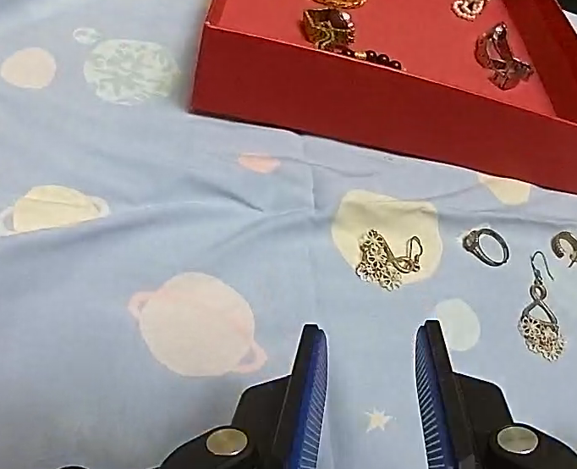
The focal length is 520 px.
[INFO] farther from viewpoint the surface at <6, 64> vs the surface at <13, 411>: The surface at <6, 64>
[INFO] farther from viewpoint the surface at <508, 219> vs the surface at <546, 63>: The surface at <546, 63>
[INFO] farther from viewpoint the surface at <523, 99> vs the surface at <40, 399>: The surface at <523, 99>
[INFO] camera-to-surface at <207, 173> distance: 22.4 cm
[INFO] measured distance the surface at <207, 173> to the surface at <523, 99>: 22.8 cm
[INFO] the surface at <40, 399> distance from the surface at <546, 63>: 37.7 cm
